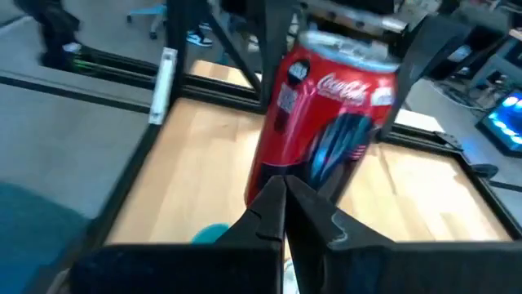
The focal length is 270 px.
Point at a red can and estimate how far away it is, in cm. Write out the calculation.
Pixel: (327, 122)
Endpoints: (267, 113), (369, 139)
Size in pixels = √((369 - 267)² + (139 - 113)²) = 105 px
Actual size ≈ 5.7 cm
Depth = focal length × actual size / size in pixels = 270 × 5.7 / 105 = 14.7 cm
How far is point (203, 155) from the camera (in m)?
0.49
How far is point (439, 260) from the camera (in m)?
0.04
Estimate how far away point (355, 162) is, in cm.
14.8
